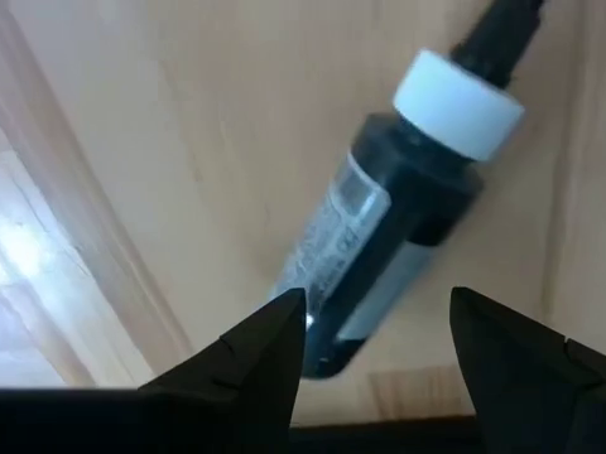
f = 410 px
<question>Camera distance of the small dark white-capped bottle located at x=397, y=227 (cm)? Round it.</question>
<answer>9cm.</answer>
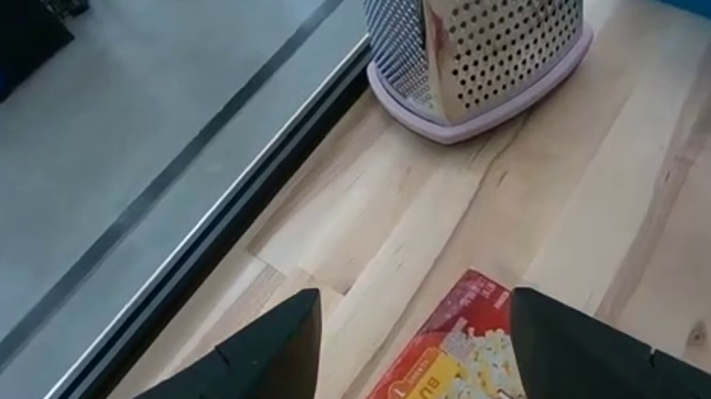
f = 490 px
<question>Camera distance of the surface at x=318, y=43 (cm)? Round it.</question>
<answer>189cm.</answer>
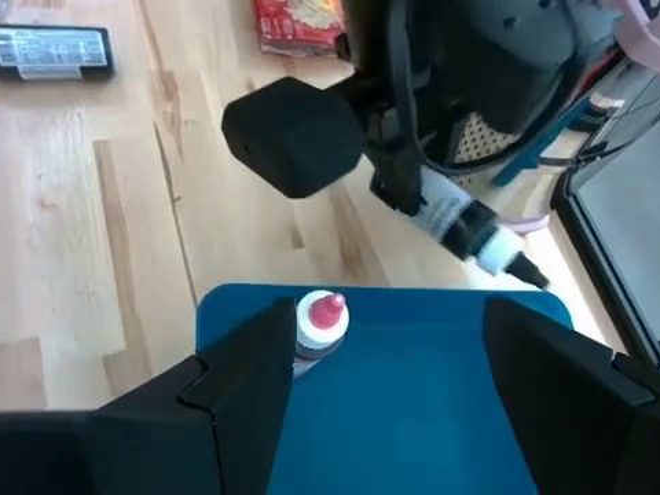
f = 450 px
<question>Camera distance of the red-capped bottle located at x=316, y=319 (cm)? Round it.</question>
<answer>22cm.</answer>
